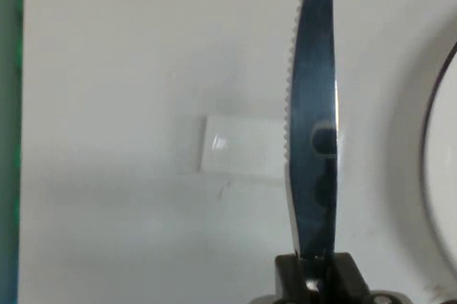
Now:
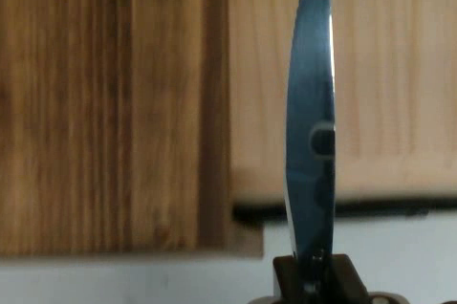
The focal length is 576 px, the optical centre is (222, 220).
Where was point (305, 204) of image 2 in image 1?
moved
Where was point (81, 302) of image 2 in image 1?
out of view
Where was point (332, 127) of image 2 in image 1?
moved
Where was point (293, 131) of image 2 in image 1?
moved
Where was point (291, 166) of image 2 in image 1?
moved
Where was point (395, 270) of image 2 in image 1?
out of view
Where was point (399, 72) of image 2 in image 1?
out of view
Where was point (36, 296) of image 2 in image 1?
out of view
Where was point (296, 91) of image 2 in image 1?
moved
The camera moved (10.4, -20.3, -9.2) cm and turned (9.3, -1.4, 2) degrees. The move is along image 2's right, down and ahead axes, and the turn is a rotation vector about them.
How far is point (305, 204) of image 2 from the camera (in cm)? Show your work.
Same point in image 1: it moved, so can't triangulate
Estimated depth ≈ 18.2 cm
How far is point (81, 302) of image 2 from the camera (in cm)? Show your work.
Same point in image 1: out of view, so can't triangulate
Estimated depth ≈ 43.1 cm
